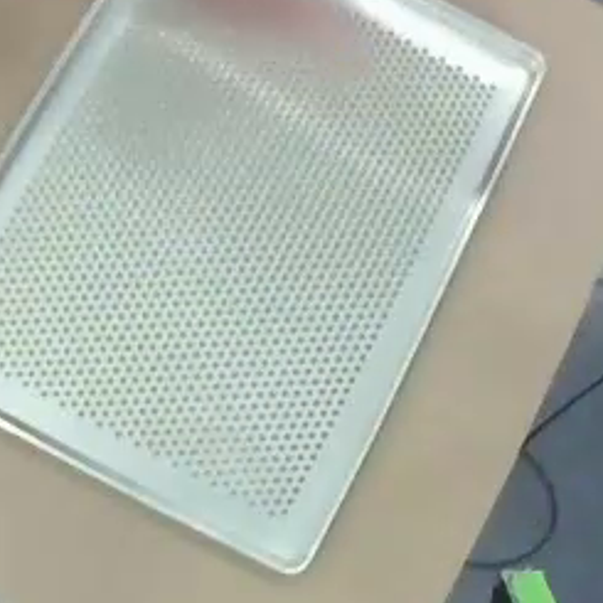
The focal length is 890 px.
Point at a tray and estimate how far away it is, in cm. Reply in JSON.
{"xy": [225, 210], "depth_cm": 59.7}
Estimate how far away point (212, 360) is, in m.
0.583
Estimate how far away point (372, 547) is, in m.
0.570
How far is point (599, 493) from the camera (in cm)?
146.7
